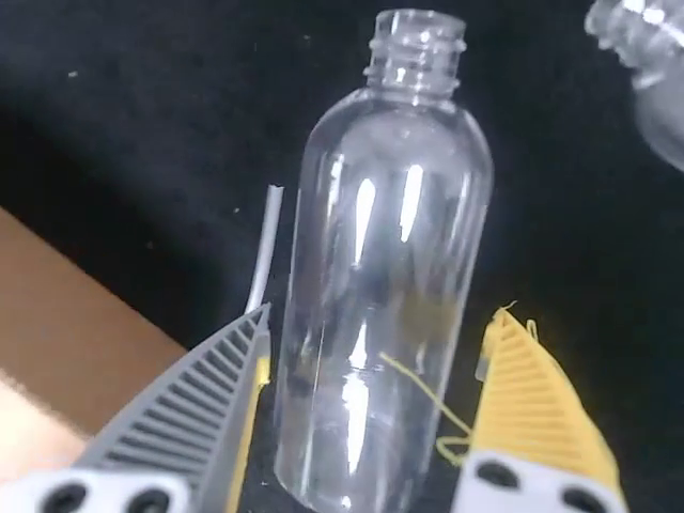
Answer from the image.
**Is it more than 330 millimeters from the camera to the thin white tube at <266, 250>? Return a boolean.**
false

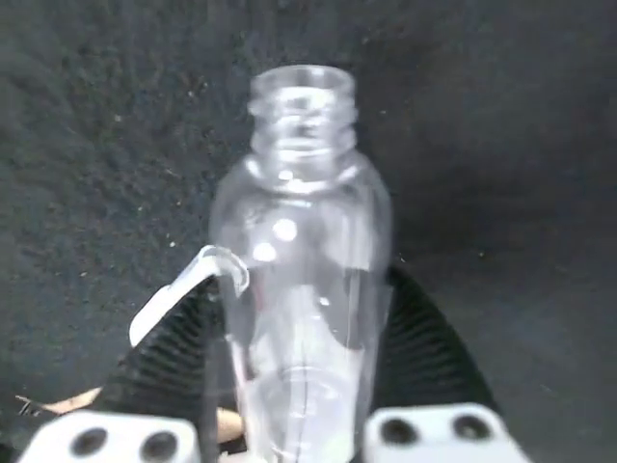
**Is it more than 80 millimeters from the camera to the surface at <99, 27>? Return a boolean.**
true

